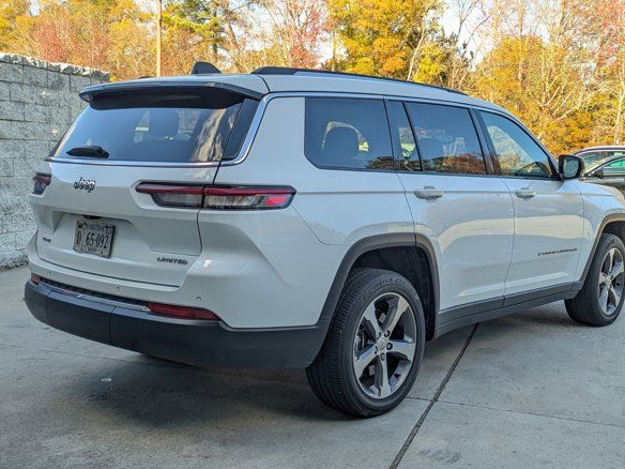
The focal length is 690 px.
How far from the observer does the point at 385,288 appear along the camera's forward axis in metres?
3.67

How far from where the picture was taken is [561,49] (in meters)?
24.5

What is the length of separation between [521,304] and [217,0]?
106ft

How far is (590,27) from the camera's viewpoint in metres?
24.5

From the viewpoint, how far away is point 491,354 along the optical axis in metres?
4.98

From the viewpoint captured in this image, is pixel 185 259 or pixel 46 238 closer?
pixel 185 259

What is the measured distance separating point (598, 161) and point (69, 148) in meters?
17.2

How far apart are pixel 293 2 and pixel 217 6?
892 centimetres

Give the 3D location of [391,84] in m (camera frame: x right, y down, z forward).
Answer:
(0.47, -0.90, 4.11)

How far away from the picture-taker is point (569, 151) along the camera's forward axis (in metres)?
28.1

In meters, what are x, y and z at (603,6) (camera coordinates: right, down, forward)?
(10.20, -7.99, 24.11)

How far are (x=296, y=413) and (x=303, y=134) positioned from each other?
1.54 m

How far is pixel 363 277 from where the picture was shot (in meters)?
3.61

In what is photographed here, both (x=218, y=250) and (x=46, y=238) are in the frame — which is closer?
(x=218, y=250)

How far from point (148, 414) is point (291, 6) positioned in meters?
25.8

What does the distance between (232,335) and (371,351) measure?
901 mm

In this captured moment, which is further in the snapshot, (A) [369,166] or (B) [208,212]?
(A) [369,166]

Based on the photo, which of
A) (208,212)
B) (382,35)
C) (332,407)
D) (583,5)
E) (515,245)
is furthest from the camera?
(382,35)

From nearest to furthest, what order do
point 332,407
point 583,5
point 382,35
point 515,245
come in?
1. point 332,407
2. point 515,245
3. point 583,5
4. point 382,35

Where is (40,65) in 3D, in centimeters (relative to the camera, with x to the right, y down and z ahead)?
(-310, -192, 787)

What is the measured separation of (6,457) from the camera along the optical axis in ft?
10.6

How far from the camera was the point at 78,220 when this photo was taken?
3595 millimetres

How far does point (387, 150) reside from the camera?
389 centimetres
